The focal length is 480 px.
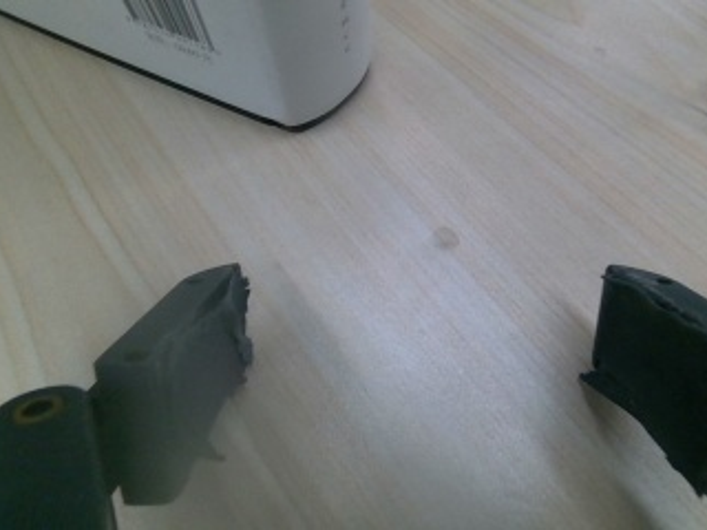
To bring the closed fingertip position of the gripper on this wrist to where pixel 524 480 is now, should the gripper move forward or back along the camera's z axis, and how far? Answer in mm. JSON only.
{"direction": "back", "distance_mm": 21}

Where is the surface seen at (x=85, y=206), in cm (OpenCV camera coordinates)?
(-6.9, -1.5, 12.7)

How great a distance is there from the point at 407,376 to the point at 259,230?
0.05 meters

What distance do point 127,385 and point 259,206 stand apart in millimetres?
69

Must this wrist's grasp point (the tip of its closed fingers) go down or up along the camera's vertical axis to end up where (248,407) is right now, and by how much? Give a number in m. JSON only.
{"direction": "down", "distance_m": 0.023}

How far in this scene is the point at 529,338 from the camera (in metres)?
0.10

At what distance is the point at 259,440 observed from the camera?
0.318ft

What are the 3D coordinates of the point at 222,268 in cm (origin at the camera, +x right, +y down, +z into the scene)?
(-2.4, 0.1, 8.8)

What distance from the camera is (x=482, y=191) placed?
4.80 inches

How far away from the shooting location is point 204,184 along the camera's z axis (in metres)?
0.13

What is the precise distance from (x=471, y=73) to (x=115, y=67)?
0.11 meters

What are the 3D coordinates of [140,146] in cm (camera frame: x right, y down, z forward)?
(-5.9, -3.3, 13.5)

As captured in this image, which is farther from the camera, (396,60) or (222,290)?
(396,60)

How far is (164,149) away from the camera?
134 millimetres

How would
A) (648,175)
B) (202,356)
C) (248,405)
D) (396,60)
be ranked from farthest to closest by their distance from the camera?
(396,60) > (648,175) > (248,405) > (202,356)

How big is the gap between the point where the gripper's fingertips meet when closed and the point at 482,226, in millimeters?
24

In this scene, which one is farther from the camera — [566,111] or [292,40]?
[566,111]

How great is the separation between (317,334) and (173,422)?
1.75 inches

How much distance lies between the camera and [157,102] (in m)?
0.14

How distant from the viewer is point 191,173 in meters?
0.13

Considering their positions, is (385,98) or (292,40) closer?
(292,40)

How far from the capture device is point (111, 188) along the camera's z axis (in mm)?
129

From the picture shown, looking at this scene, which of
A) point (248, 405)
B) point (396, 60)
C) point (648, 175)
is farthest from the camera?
point (396, 60)

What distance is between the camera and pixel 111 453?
0.06 meters

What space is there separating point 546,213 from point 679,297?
0.05 m

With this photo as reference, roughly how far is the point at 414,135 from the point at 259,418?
0.08 metres

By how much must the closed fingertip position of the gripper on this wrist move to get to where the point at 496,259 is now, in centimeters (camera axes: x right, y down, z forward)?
(1.9, -0.8, 0.1)
